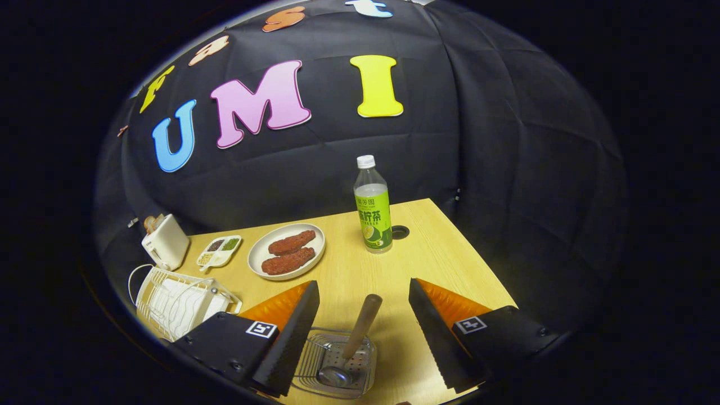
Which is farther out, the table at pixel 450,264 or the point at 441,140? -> point at 441,140
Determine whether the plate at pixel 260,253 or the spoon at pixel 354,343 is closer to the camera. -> spoon
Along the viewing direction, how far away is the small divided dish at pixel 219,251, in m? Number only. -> 0.411
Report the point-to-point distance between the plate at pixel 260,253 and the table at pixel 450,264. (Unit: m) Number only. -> 0.435
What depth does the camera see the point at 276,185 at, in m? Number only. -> 0.576
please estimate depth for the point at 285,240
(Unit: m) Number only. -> 0.427
